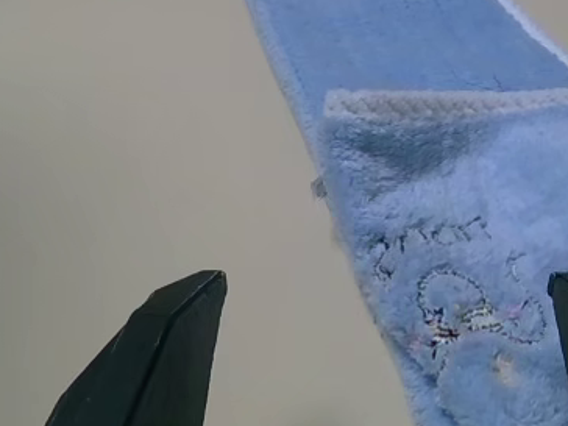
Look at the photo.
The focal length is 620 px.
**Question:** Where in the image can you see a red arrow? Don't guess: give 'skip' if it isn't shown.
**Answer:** skip

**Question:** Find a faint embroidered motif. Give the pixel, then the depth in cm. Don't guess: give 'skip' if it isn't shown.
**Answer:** column 462, row 322, 15.0 centimetres

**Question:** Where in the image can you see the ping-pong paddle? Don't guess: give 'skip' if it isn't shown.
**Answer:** skip

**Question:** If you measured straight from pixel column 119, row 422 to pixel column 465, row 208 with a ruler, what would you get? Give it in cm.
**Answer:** About 11.9 centimetres.

